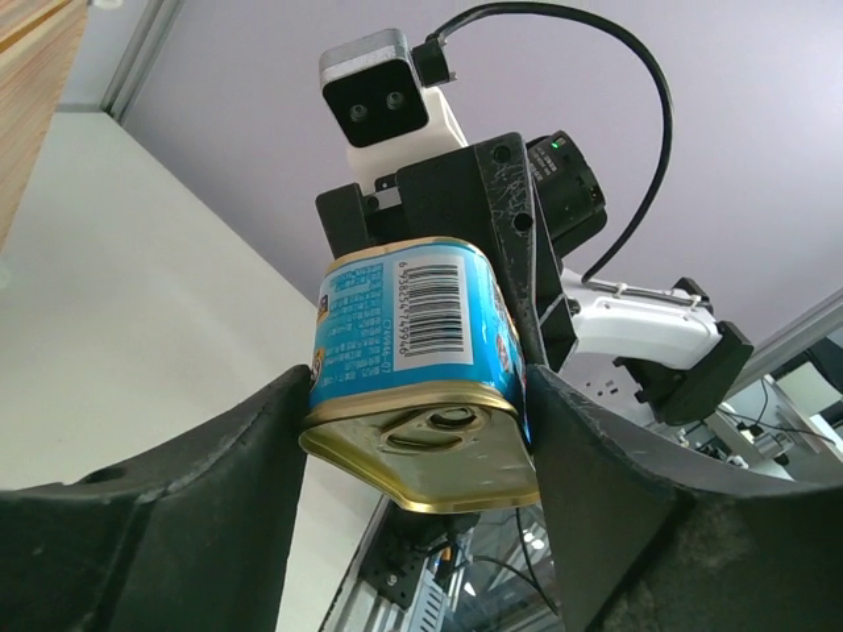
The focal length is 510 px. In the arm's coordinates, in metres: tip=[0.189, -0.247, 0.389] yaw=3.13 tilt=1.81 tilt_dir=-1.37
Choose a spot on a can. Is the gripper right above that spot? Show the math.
Can: at (416, 394)
Spot straight below the gripper: (417, 380)
Gap right in the image ≈ -0.014 m
Gap up in the image ≈ -0.031 m
Image right, in the arm's axes = (cos(yaw), sin(yaw)) = (cos(3.13), sin(3.13)) = (-1.000, 0.012)
Image up, in the arm's axes = (-sin(yaw), cos(yaw)) = (-0.012, -1.000)
Move = gap right · image right + gap up · image up = -0.014 · (-1.000, 0.012) + (-0.031) · (-0.012, -1.000) = (0.014, 0.031) m
Target = tip + move = (0.189, -0.247) + (0.014, 0.031) = (0.203, -0.216) m
Distance to move = √(0.014² + 0.031²) = 0.034 m
Lined up (within 0.02 m)? 0.034 ≥ 0.02, so no
